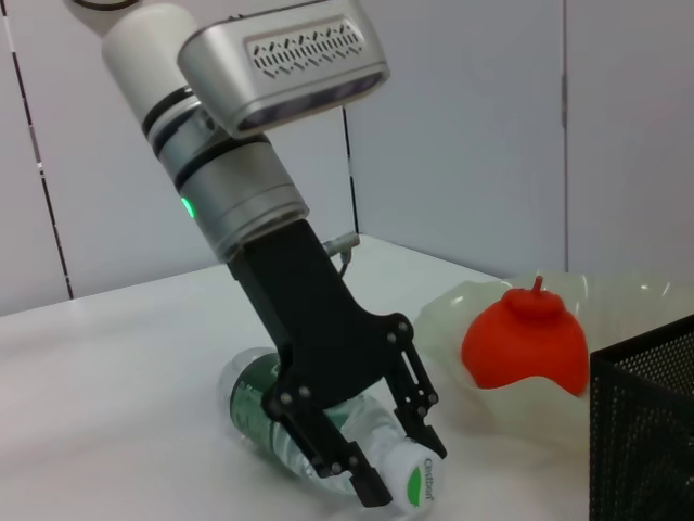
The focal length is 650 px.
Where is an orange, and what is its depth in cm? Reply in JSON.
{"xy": [526, 347], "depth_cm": 43.7}
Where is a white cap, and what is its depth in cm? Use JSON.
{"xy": [418, 484], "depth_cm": 31.5}
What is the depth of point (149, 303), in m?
0.77
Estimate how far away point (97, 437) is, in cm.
47.6
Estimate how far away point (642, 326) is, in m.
0.50
